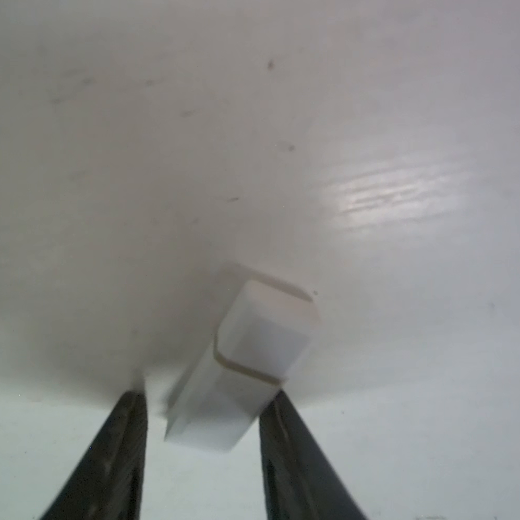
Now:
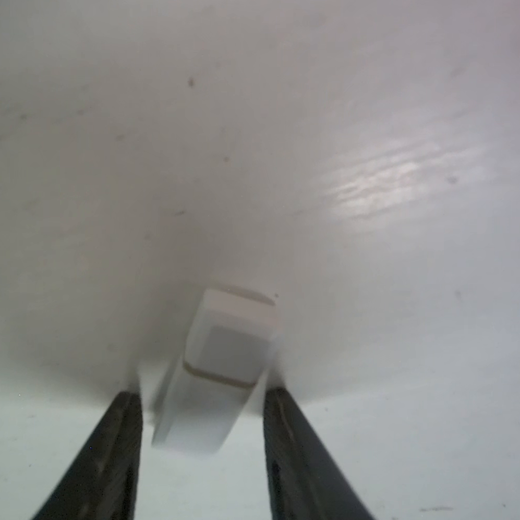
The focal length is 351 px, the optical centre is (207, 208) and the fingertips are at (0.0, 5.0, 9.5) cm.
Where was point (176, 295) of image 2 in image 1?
[213, 286]
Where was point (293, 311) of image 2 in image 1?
[328, 309]
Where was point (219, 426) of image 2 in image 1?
[241, 421]
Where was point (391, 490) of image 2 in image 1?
[389, 496]
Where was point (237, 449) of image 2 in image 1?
[248, 446]
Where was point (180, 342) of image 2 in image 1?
[210, 334]
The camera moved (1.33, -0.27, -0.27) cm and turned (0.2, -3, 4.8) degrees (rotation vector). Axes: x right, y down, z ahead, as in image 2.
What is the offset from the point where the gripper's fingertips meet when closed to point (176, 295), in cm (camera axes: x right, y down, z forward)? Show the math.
In image 1: (213, 286)
Lens distortion: small
With the camera's turn undone = (213, 286) rotated by (-0.2, 3, -4.8) degrees = (238, 286)
Parallax in x = 238 − 176 = 62 px
Pixels from centre = 238 − 207 = 31 px
Depth = (focal length × move right − pixels from centre × move ahead) / parallax = (351 × 1.33 − 31 × (-0.27)) / 62 = (466.83 − (-8.37)) / 62 = 475.2 / 62 = 7.7 cm
Right of the camera = (x − centre x) × depth / focal length = (176 − 207) × 7.7 / 351 = -0.7 cm
Down from the camera = (y − centre y) × depth / focal length = (295 − 208) × 7.7 / 351 = 1.9 cm
Offset = (right, down, depth) − fingertips = (-0.7, 1.9, 7.7) − (0.0, 5.0, 9.5) = (-0.7, -3.1, -1.8) cm
Would closing now pinch that exact spot? no
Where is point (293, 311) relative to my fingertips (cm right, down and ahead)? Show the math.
In image 1: (328, 309)
Lens distortion: small
With the camera's turn undone = (328, 309) rotated by (-0.2, 3, -4.8) degrees = (357, 301)
Parallax in x = 357 − 293 = 64 px
Pixels from centre = 357 − 207 = 150 px
Depth = (focal length × move right − pixels from centre × move ahead) / parallax = (351 × 1.33 − 150 × (-0.27)) / 64 = (466.83 − (-40.5)) / 64 = 507.33 / 64 = 7.9 cm
Right of the camera = (x − centre x) × depth / focal length = (293 − 207) × 7.9 / 351 = 1.9 cm
Down from the camera = (y − centre y) × depth / focal length = (311 − 208) × 7.9 / 351 = 2.3 cm
Offset = (right, down, depth) − fingertips = (1.9, 2.3, 7.9) − (0.0, 5.0, 9.5) = (1.9, -2.7, -1.6) cm
Would closing now pinch that exact spot? no
